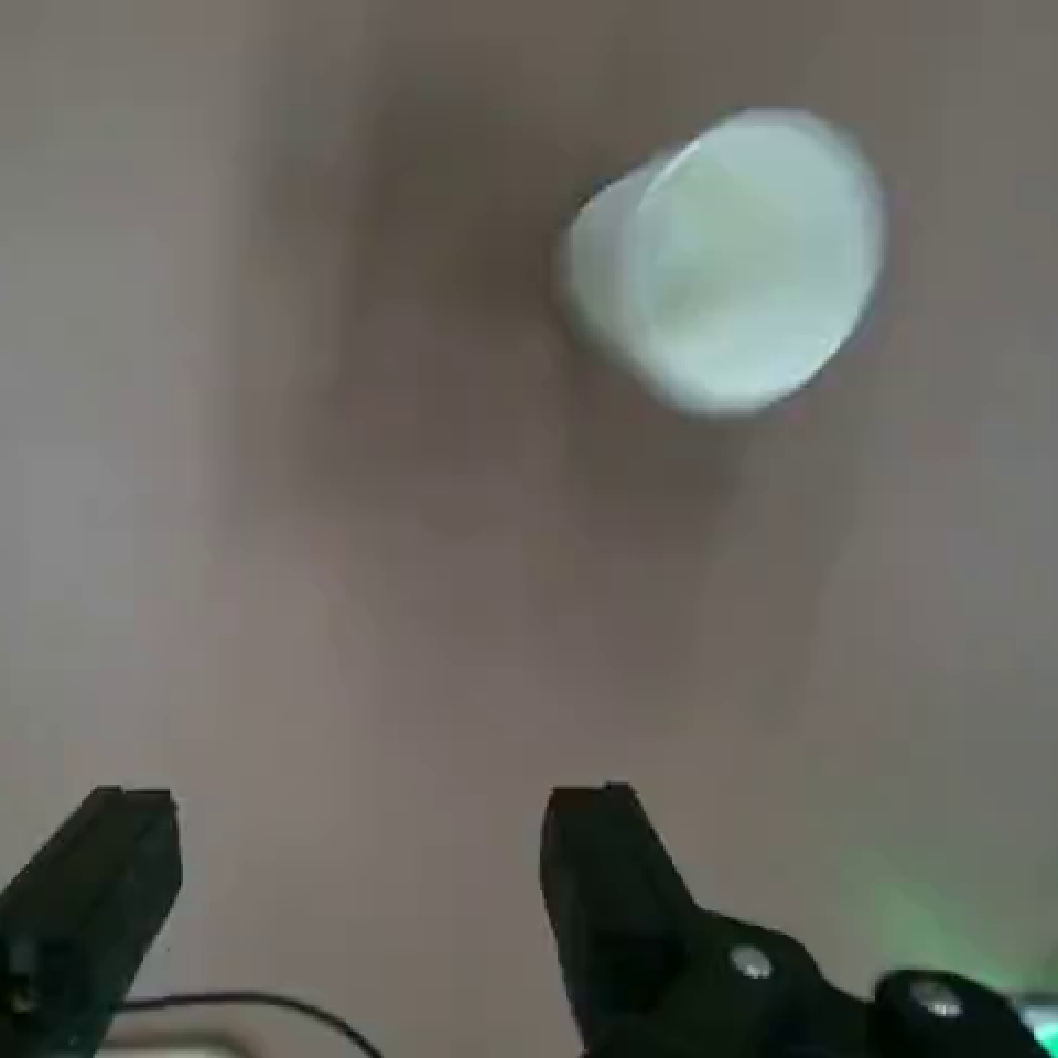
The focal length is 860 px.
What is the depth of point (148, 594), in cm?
32.1
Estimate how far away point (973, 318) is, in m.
0.35
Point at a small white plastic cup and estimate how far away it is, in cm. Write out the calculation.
Position in the image: (726, 261)
Opposite edges: (672, 153), (804, 384)
Size in pixels = √((804 - 672)² + (384 - 153)²) = 266 px
Actual size ≈ 7.8 cm
Depth = focal length · actual size / size in pixels = 860 · 7.8 / 266 = 25.2 cm
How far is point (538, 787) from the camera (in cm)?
38.3
